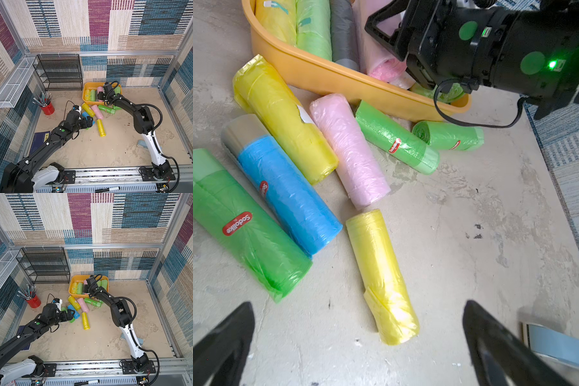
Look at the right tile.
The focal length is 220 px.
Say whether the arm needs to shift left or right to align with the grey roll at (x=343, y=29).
The grey roll at (x=343, y=29) lies to the gripper's left.
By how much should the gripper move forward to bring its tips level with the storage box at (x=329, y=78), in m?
The forward offset of the storage box at (x=329, y=78) from the gripper's fingertips along the tool axis is 0.228 metres.
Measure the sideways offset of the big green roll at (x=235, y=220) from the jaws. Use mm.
The left-right offset of the big green roll at (x=235, y=220) with respect to the end effector is 107 millimetres to the left.
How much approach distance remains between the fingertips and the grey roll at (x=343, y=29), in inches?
The forward distance from the fingertips along the tool axis to the grey roll at (x=343, y=29) is 11.7 inches.
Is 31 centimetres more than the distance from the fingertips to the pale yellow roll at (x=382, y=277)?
Yep
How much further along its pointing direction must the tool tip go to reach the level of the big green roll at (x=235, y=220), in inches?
The big green roll at (x=235, y=220) lies ahead of the gripper tips, along the gripper axis, by 3.6 inches.
